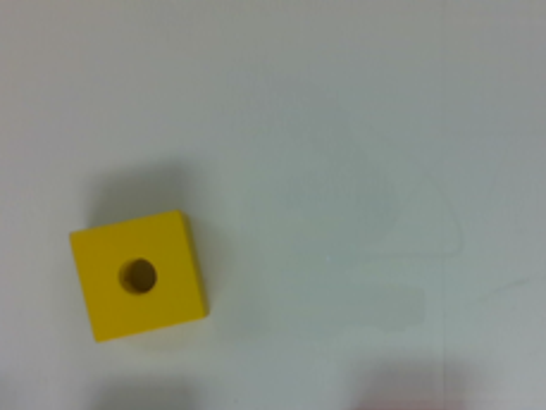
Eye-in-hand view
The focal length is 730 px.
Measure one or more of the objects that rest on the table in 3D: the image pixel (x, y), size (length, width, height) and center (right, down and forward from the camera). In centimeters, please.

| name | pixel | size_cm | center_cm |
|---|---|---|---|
| yellow block with hole | [139, 275] | [5.1, 4.9, 2.9] | [-5.8, 3.3, 34.1] |

